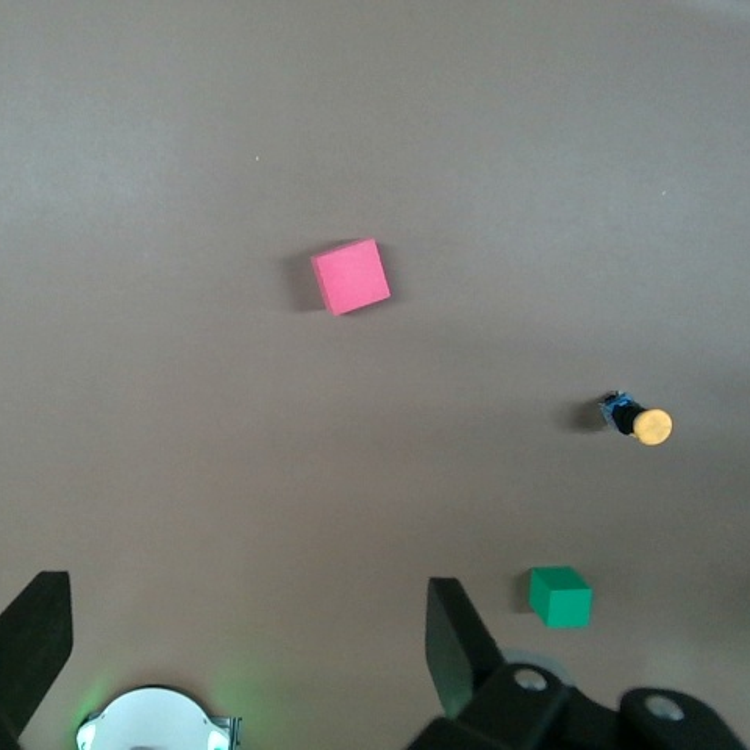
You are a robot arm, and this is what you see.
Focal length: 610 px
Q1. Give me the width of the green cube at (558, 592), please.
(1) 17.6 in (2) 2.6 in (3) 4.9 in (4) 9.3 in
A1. 2

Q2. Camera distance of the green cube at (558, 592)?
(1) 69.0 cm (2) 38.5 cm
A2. 1

